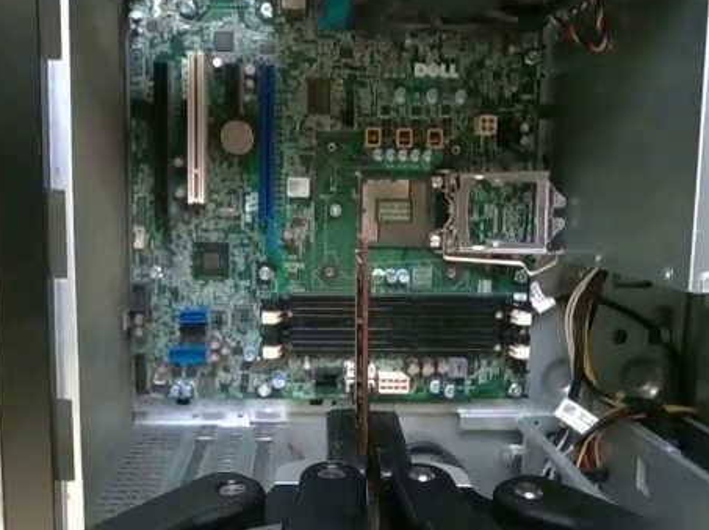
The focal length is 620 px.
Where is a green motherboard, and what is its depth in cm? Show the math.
Pixel: (337, 128)
Endpoints: (332, 399), (336, 27)
Apparent size = √((336 − 332)² + (399 − 27)²) = 372 px
True size ≈ 22.7 cm
Depth = focal length × true size ÷ apparent size = 620 × 22.7 ÷ 372 = 37.8 cm
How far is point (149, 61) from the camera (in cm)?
36.2
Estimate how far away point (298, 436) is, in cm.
40.6
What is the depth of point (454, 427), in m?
0.408
